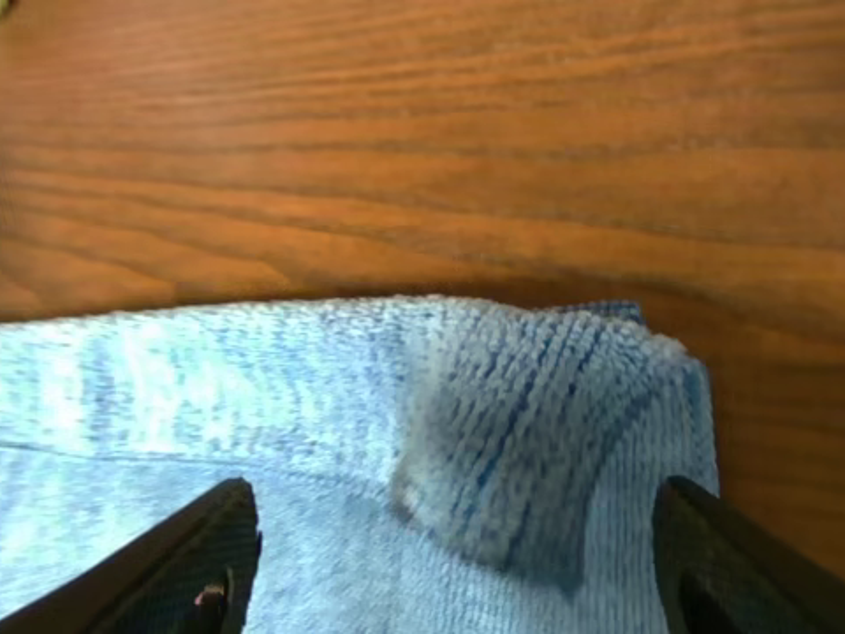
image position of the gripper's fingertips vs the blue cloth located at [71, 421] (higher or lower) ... lower
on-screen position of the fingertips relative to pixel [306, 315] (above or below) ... below
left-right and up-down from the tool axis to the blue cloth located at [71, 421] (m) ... left: 0.126; down: 0.040
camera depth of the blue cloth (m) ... 0.189
